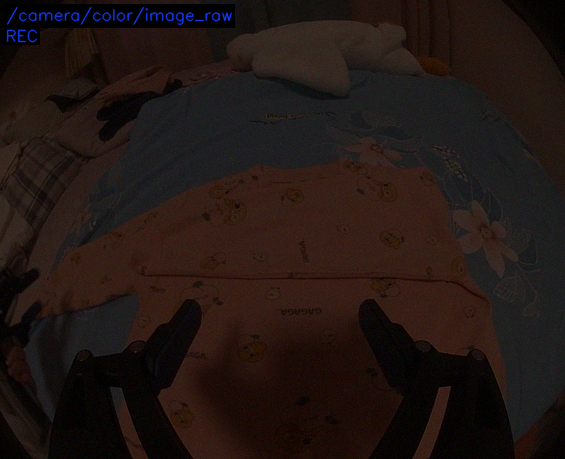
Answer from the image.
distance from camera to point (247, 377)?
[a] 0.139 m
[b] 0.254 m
a
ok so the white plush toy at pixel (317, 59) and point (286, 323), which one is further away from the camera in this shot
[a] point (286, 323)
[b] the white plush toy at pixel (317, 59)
b
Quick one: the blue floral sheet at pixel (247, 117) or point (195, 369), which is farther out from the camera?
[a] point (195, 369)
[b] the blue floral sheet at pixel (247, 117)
b
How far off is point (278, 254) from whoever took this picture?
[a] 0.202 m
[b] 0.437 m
a
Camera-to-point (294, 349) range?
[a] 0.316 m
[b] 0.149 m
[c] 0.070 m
b
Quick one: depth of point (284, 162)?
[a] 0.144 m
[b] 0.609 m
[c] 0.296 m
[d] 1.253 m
c
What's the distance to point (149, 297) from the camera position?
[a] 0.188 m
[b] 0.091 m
a
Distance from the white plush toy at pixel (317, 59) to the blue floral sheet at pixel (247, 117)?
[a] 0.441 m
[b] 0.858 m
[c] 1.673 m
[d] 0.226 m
d
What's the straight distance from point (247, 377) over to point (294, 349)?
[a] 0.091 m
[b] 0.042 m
b
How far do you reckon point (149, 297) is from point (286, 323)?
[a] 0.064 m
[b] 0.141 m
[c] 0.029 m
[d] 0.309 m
b
